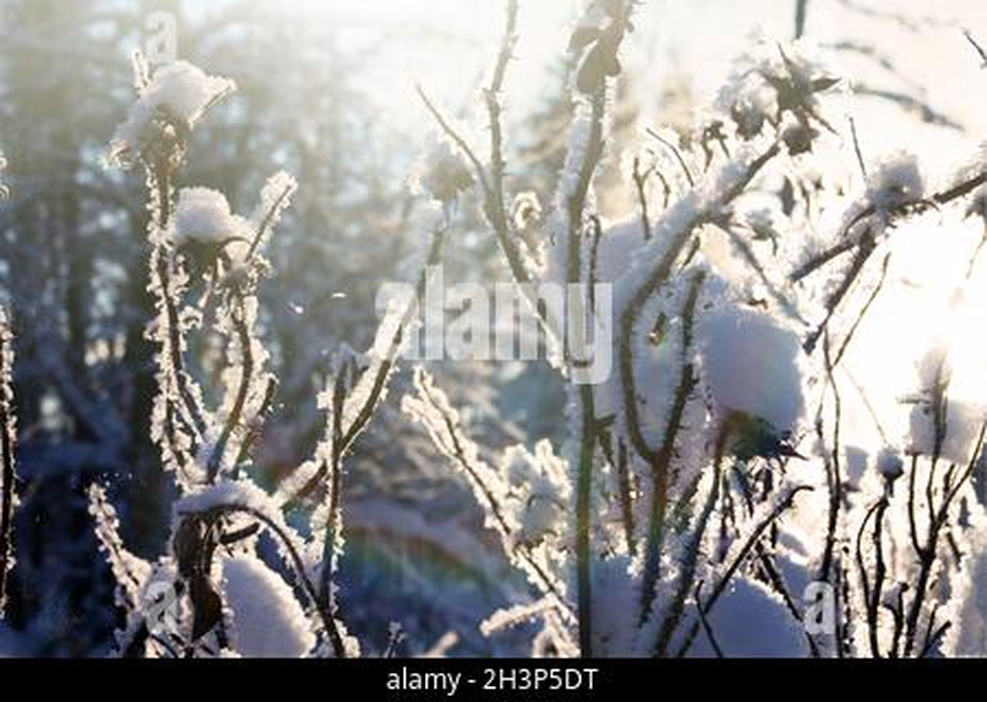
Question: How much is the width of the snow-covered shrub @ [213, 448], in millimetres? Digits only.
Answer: 123

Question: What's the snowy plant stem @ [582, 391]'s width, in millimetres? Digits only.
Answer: 8

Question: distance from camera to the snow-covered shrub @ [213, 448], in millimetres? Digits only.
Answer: 708

